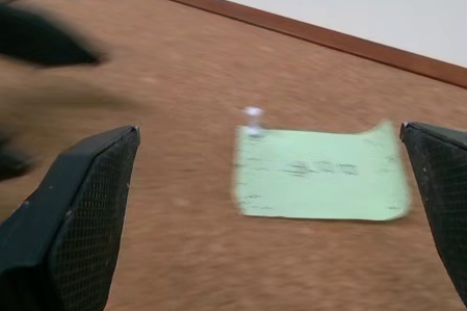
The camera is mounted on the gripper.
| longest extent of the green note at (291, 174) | 7.5cm |
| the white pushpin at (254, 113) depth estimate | 19.1cm |
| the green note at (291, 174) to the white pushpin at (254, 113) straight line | 3.3cm |
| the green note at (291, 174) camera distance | 18.0cm |
